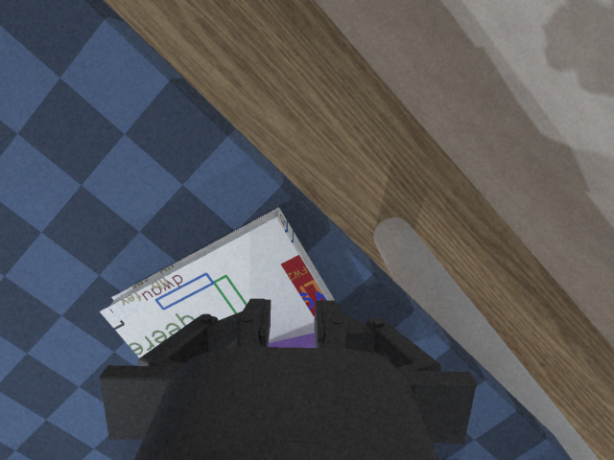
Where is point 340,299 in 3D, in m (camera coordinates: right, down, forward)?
(0.022, 0.046, 0.266)

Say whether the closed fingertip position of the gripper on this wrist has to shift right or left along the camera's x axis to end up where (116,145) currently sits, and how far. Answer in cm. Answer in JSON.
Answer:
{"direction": "left", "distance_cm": 10.2}

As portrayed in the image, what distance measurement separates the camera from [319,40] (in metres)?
0.79

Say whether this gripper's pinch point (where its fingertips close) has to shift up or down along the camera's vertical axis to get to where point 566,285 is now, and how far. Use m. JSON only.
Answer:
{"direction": "down", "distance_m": 0.091}

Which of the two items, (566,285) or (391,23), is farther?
(566,285)

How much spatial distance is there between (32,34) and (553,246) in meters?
0.78

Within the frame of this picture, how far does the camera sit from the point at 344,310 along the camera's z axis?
269mm

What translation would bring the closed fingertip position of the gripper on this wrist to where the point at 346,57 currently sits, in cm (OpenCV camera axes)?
(8.6, -37.9, 63.0)

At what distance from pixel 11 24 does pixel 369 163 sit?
730 mm

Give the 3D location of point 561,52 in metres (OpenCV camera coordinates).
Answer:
(0.160, -0.111, 0.250)

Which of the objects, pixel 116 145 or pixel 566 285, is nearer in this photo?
pixel 116 145

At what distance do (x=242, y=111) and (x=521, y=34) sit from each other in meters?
0.63

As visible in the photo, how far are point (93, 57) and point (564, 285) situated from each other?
3.407 feet

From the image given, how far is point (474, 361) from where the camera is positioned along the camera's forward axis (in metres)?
0.31

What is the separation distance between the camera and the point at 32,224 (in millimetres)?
241

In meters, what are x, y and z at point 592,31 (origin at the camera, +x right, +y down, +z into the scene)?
(0.153, -0.106, 0.214)

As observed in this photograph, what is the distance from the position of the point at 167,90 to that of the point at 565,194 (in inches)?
16.99

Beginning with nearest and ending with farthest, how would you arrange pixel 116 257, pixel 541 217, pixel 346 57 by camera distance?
pixel 116 257
pixel 541 217
pixel 346 57

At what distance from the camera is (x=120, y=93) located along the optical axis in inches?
8.54

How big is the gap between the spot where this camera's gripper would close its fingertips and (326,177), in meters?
0.73

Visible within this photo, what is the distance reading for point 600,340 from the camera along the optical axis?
3.473 ft

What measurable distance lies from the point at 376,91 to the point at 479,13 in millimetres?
540

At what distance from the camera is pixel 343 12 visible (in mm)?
644

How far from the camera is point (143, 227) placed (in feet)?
0.80

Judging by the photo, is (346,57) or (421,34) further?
(346,57)

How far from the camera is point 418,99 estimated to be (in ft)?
2.24

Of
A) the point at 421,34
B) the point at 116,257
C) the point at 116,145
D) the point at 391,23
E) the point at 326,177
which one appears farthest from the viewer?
the point at 326,177
